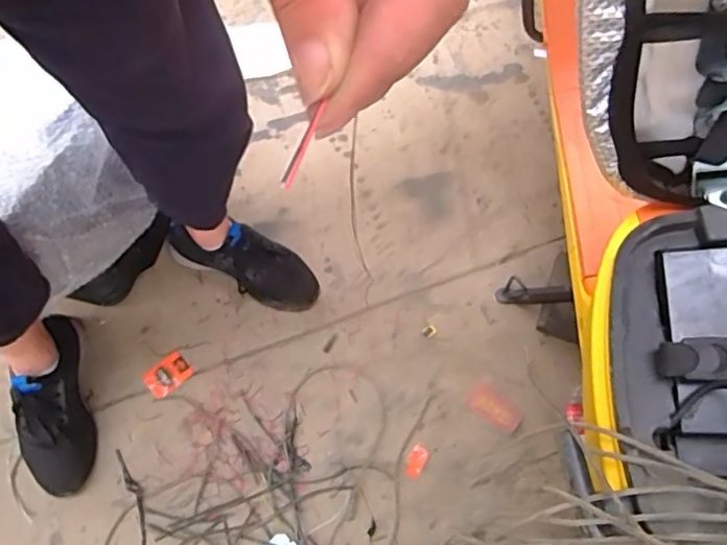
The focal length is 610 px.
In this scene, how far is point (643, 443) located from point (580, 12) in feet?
1.026

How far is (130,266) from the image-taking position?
104.8 centimetres

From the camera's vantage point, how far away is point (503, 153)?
1.260 m

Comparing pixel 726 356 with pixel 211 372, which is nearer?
pixel 726 356

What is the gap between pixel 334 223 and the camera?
1.127 m

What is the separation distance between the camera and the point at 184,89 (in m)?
0.637

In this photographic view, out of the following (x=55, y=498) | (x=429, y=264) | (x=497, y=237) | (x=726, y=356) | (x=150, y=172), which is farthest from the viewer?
(x=497, y=237)

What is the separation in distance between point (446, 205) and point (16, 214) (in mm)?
740

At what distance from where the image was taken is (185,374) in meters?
1.031

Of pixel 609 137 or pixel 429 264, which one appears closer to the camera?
pixel 609 137

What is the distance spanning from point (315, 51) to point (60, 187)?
81.5 cm

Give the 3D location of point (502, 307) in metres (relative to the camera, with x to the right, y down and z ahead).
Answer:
(0.250, 0.063, 1.095)

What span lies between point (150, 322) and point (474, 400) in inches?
22.62

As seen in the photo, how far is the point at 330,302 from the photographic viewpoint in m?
1.083

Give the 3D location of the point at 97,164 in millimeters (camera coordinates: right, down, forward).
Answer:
(-385, -157, 886)

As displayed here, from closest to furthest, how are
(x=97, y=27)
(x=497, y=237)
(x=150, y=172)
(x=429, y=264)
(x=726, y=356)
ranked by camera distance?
(x=726, y=356)
(x=97, y=27)
(x=150, y=172)
(x=429, y=264)
(x=497, y=237)

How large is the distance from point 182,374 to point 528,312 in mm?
608

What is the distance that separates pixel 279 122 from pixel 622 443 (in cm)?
93.5

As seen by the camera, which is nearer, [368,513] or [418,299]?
[368,513]

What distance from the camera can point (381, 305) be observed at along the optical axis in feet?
3.561

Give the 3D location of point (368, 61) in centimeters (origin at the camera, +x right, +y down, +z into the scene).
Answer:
(0.1, -5.2, 15.0)

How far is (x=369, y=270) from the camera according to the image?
111.7 cm

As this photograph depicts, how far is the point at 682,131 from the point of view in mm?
539
